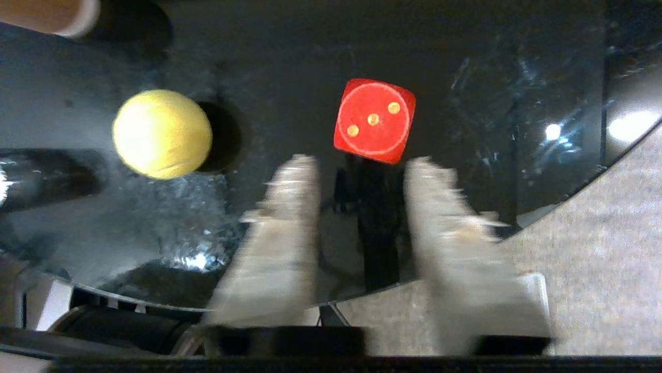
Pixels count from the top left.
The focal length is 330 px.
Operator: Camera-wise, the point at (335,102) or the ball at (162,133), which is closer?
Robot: ball at (162,133)
